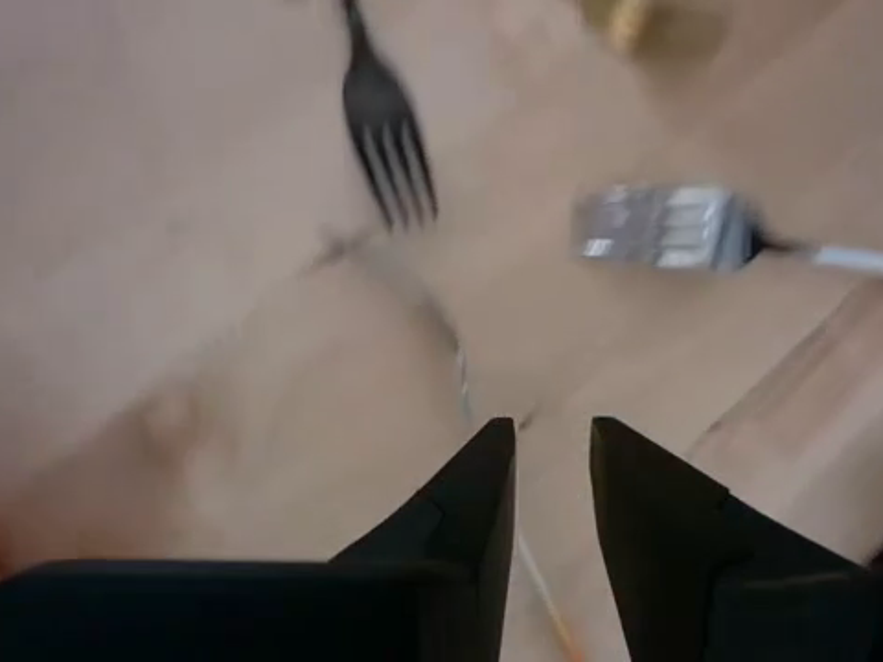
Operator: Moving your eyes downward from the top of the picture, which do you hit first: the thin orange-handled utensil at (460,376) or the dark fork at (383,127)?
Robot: the dark fork
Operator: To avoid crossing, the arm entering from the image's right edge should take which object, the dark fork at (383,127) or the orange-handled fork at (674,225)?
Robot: the orange-handled fork
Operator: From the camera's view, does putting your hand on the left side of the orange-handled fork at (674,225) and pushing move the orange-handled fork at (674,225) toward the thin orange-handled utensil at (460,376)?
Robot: no
